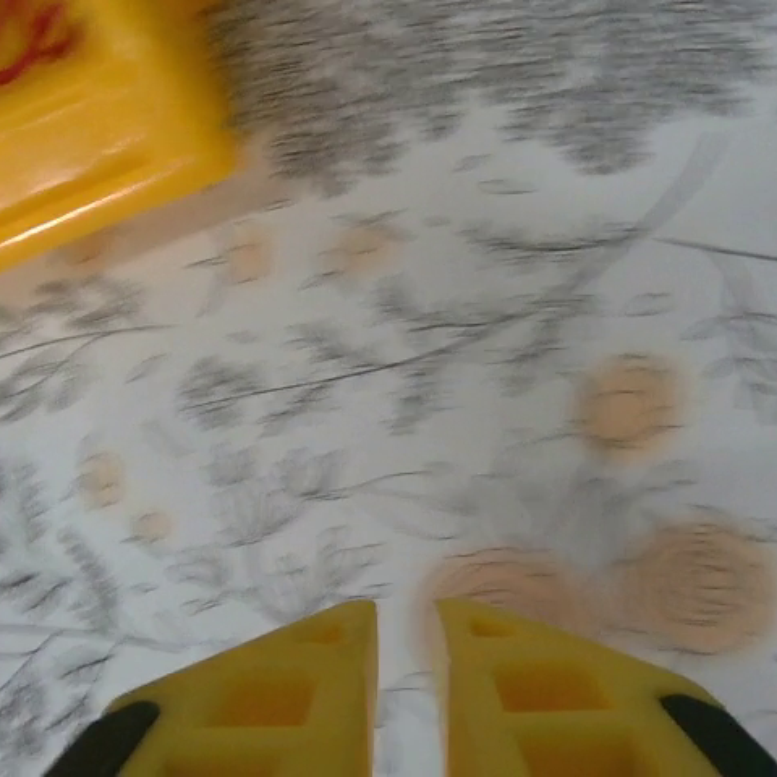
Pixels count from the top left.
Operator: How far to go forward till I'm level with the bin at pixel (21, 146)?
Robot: About 5.8 centimeters.
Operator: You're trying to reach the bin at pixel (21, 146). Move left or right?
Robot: Left.
